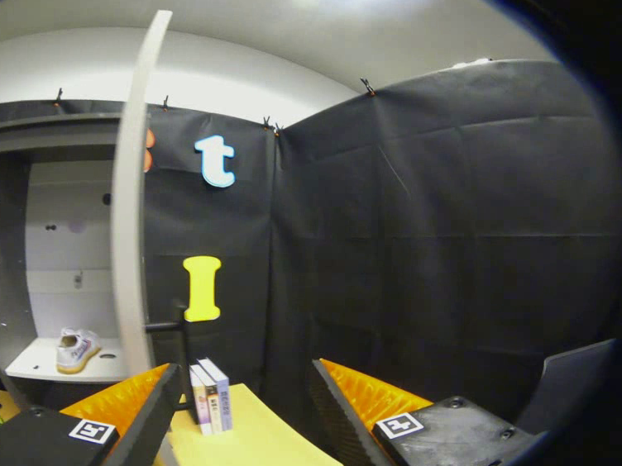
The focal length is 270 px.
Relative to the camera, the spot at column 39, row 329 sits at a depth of 41.9 cm.
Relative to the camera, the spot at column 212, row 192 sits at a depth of 107.8 cm.
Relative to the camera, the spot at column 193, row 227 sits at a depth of 101.6 cm.
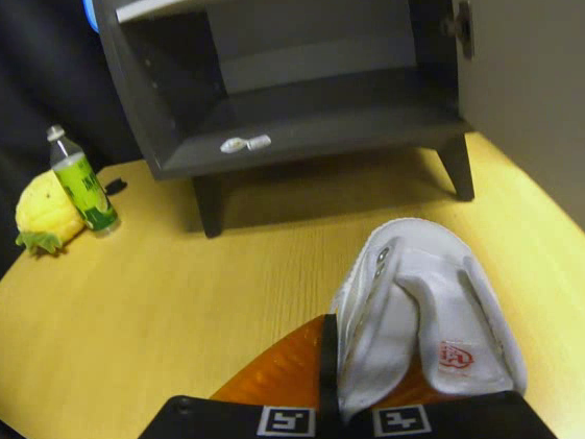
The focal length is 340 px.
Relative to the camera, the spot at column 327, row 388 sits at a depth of 9.0 cm.
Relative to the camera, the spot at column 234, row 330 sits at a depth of 30.3 cm.
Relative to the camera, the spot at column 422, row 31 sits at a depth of 41.0 cm.
